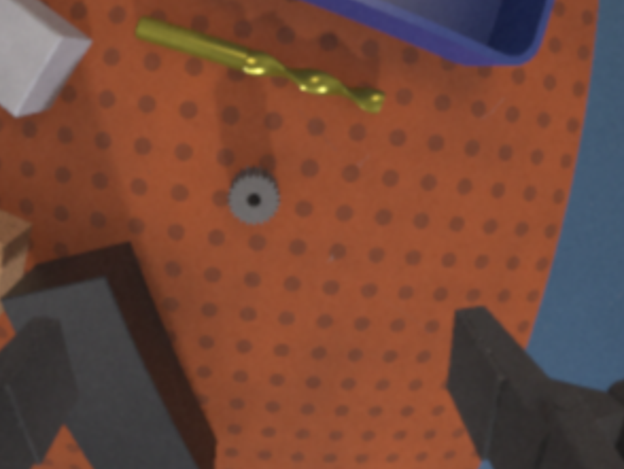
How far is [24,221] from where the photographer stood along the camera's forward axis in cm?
22.6

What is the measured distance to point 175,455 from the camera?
8.97 inches

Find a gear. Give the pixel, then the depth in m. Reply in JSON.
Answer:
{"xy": [260, 185], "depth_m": 0.213}

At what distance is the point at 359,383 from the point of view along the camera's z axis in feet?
0.91

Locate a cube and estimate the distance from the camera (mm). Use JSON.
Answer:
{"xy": [22, 51], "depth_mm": 167}

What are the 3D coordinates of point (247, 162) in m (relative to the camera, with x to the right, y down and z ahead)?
(-0.030, -0.033, 0.230)

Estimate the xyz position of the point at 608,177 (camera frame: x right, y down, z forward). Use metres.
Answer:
(0.171, -0.026, 0.255)

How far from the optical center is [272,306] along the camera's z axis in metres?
0.26

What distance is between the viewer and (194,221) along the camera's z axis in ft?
0.78

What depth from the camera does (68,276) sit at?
0.20 meters

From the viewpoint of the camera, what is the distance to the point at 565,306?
279 millimetres

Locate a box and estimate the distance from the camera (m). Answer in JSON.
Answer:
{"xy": [122, 376], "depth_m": 0.210}

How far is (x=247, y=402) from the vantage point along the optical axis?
0.900 ft
